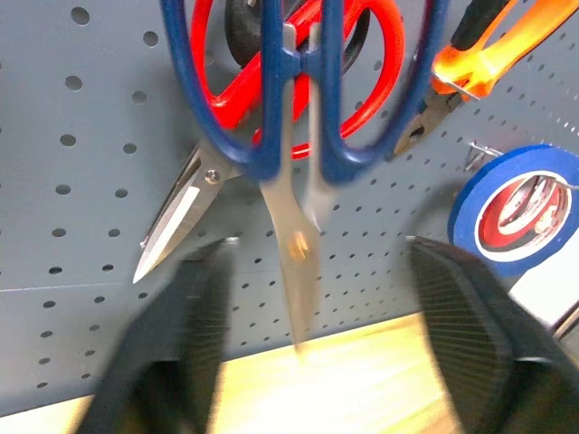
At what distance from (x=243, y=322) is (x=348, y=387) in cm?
12.6

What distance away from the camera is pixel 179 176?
0.17 meters

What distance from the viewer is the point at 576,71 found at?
0.29 metres

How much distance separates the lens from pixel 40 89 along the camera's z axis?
0.14m

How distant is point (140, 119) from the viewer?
16.4 centimetres

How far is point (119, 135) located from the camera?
0.16 meters

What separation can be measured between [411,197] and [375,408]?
7.69 inches

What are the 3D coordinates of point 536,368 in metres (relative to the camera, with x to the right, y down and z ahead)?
(0.042, 0.026, 0.060)

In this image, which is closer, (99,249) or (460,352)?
(460,352)

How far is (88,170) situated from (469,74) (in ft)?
0.66

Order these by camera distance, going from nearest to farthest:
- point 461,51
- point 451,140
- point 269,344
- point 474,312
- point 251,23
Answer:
point 474,312 < point 251,23 < point 461,51 < point 451,140 < point 269,344

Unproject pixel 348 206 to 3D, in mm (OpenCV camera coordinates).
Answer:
(44, -9, 265)

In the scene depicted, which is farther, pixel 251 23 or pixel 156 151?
pixel 156 151

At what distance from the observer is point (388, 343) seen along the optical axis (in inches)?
15.54

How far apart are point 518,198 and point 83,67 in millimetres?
328

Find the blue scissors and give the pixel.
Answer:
[293, 136]

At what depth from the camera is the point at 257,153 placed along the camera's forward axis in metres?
0.10

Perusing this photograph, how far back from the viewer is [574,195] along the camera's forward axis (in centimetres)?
28.7
